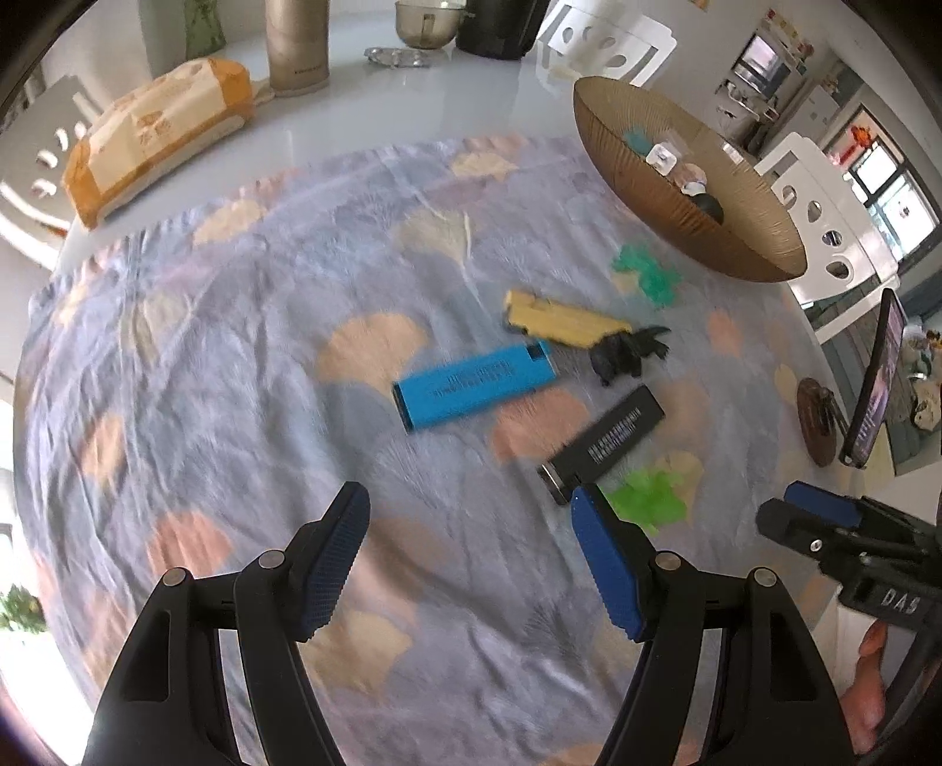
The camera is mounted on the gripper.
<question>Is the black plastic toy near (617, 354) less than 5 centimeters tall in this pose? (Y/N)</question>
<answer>Y.</answer>
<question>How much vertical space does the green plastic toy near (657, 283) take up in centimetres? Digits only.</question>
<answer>1.6</answer>
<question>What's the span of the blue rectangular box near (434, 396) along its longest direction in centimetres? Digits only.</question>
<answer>7.8</answer>
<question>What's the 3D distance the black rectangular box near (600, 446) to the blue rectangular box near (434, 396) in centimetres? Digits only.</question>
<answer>8.4</answer>
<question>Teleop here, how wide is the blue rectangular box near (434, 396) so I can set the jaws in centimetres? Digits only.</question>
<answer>2.4</answer>
